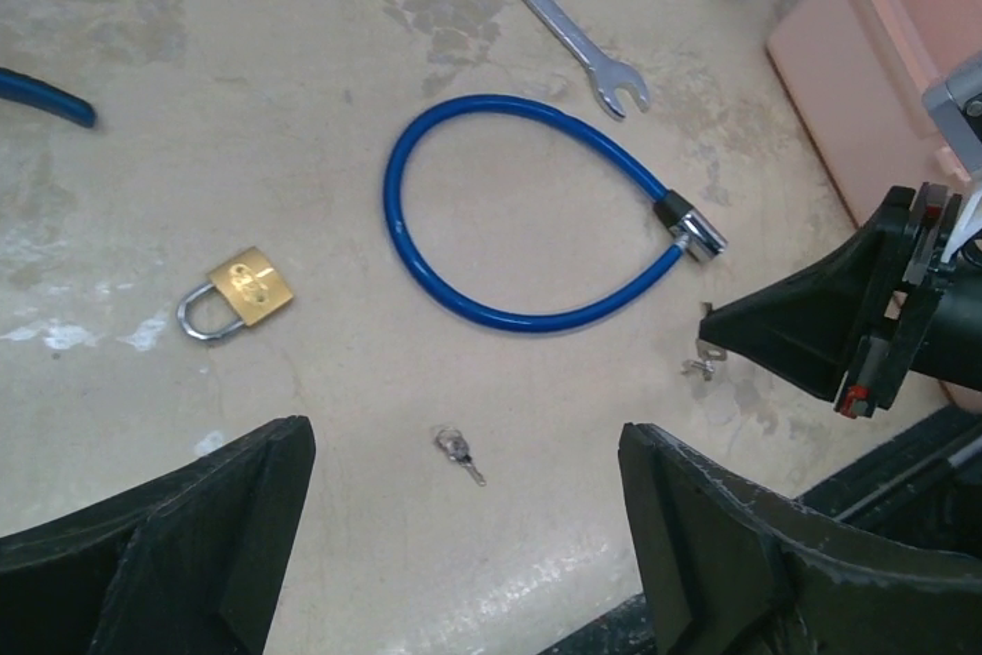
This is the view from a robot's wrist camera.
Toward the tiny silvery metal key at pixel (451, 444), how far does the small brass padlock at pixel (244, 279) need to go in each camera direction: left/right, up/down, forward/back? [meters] Right by 0.111 meters, down by 0.097 meters, forward by 0.034 meters.
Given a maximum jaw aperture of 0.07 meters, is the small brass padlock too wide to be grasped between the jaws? No.
